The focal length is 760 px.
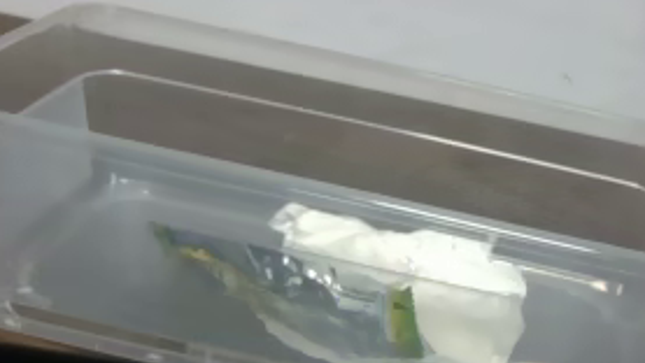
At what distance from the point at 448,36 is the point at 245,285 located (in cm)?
33.6

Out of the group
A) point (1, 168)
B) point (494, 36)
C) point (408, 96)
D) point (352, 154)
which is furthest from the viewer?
point (494, 36)

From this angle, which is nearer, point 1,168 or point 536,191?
point 1,168

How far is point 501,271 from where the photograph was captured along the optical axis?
0.272 metres

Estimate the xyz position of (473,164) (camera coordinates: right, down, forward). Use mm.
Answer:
(80, -9, 393)

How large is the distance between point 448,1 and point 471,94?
22.0 cm

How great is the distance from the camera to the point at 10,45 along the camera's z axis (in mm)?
350

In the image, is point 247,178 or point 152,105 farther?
point 152,105

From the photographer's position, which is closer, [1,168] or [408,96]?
[1,168]

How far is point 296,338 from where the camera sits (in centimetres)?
32.5

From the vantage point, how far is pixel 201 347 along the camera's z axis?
0.338 m

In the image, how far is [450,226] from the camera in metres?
0.265

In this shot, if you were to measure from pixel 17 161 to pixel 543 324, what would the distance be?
0.210 m

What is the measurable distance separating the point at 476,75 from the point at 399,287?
341 millimetres

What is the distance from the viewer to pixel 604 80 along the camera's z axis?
568mm

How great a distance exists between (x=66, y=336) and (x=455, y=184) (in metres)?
0.200

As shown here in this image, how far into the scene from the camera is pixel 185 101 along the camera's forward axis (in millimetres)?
432

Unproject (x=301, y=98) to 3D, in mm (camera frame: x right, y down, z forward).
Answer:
(-9, -43, 409)

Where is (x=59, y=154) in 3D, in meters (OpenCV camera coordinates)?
(-0.094, -0.009, 0.299)

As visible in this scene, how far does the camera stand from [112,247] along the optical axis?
1.071ft

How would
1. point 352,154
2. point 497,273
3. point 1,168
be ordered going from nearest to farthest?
1. point 497,273
2. point 1,168
3. point 352,154

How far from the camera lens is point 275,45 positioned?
1.328ft

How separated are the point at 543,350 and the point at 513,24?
1.107 feet
